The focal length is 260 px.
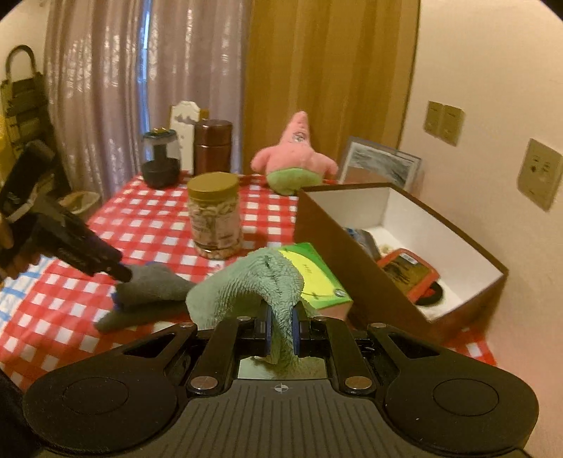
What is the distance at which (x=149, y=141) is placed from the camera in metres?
0.636

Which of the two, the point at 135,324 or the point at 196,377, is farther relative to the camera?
the point at 135,324

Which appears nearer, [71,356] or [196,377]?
[196,377]

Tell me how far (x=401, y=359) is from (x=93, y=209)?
2177mm

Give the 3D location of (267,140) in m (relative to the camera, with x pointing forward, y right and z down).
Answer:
(0.776, -0.040, -0.319)

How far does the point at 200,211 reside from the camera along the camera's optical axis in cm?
43.2

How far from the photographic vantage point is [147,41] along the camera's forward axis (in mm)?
1147

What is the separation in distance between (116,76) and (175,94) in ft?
1.623

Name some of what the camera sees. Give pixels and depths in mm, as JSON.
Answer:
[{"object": "green towel cloth", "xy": [246, 285], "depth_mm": 135}, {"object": "brown box", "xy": [352, 254], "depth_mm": 354}]

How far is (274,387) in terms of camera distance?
6.0 cm

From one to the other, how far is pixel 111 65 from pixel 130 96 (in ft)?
1.073

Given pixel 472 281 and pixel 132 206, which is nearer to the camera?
pixel 472 281

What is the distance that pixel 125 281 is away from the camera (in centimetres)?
27.4

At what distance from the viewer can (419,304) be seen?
0.403 meters

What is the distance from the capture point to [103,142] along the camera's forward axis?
5.031 ft

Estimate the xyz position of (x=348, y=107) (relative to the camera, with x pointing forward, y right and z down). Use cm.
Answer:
(71.1, 20.6, -41.4)

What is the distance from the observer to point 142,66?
1.245 m

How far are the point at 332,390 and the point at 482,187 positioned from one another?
1.727 feet
